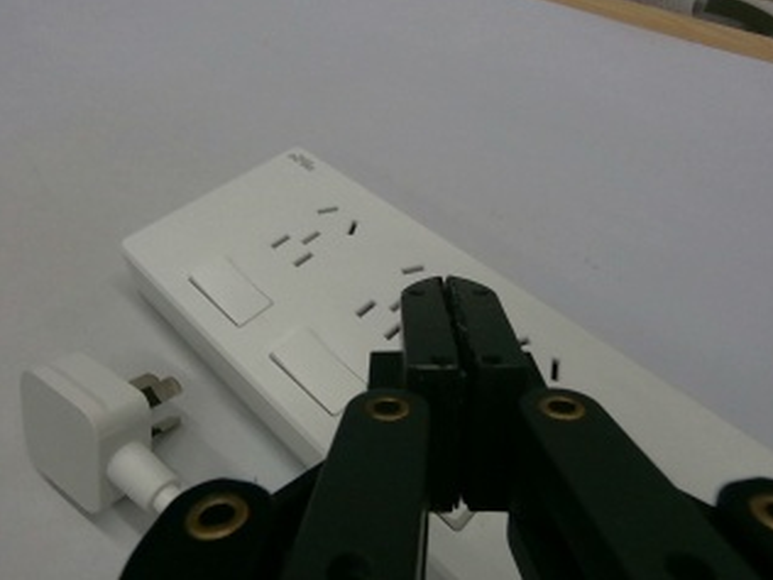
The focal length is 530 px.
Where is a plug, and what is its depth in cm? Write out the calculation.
Pixel: (91, 431)
Opposite edges: (100, 365), (100, 510)
Apparent size = 510 − 365 = 145 px
Real size ≈ 3.8 cm
Depth = focal length × real size ÷ apparent size = 530 × 3.8 ÷ 145 = 13.9 cm
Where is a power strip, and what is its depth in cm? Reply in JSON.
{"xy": [275, 267], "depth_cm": 18.3}
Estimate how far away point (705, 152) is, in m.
0.274
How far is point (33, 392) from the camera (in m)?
0.143
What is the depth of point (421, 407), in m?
0.070
